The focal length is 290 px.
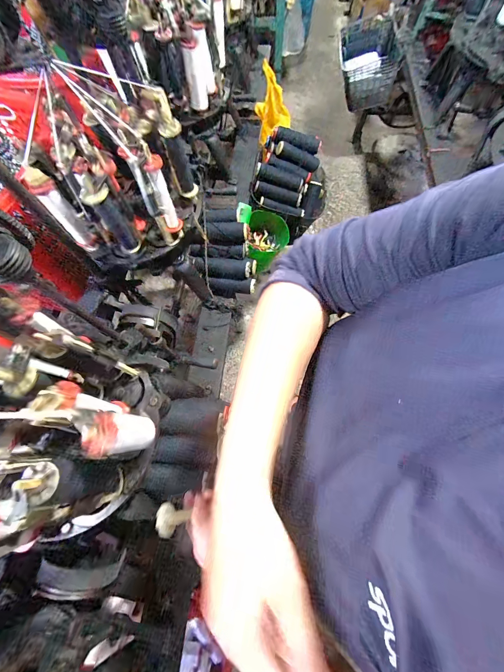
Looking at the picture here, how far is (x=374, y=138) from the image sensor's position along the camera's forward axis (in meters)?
1.683

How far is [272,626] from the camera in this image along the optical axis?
0.686 feet

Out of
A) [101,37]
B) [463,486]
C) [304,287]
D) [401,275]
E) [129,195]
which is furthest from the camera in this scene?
[129,195]

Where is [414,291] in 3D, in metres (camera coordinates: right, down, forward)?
(0.128, -0.038, 0.233)

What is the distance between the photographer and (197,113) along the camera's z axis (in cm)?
75.6

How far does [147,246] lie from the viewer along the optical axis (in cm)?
64.2

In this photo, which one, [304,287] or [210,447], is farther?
[210,447]

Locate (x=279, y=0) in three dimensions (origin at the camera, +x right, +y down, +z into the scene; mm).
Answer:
(125, -1580, 1229)

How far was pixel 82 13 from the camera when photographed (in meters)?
0.439

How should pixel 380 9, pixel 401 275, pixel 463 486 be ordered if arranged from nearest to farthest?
pixel 463 486 < pixel 401 275 < pixel 380 9

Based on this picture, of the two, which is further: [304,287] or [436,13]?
[436,13]

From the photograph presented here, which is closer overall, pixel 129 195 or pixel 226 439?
pixel 226 439

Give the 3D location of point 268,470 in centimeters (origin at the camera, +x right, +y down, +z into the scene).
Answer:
(1.3, 11.5, 27.1)

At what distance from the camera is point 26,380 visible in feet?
1.210

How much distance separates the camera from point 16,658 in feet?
1.453

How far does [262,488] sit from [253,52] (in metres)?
1.388

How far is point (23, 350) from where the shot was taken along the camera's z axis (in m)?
0.365

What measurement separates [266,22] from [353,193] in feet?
3.146

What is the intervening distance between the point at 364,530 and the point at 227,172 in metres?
0.967

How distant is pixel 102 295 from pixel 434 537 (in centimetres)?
66.5

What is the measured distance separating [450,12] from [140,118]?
3.843 ft

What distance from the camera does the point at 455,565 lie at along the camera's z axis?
17.4cm

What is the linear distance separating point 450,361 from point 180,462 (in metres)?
0.517
